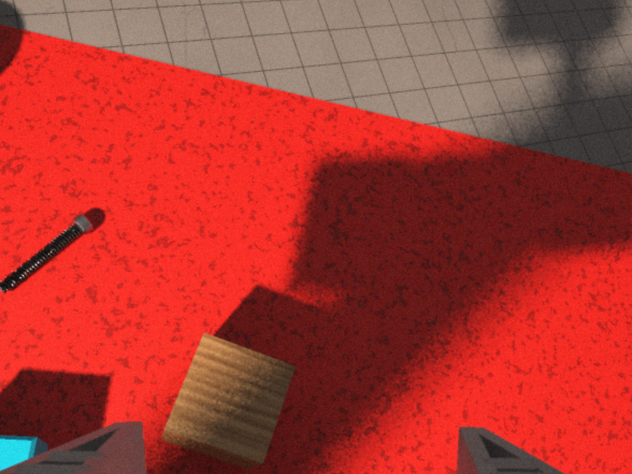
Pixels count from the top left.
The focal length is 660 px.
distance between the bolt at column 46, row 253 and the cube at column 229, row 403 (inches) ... 3
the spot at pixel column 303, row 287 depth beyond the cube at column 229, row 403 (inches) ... 2
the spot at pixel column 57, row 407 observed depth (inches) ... 9
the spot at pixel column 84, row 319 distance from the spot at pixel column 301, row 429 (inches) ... 3
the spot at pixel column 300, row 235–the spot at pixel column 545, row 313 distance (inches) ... 4
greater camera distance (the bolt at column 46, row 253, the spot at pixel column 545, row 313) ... spot at pixel column 545, row 313
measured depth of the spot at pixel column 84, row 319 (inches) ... 9
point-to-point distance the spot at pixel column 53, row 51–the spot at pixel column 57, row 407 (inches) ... 6
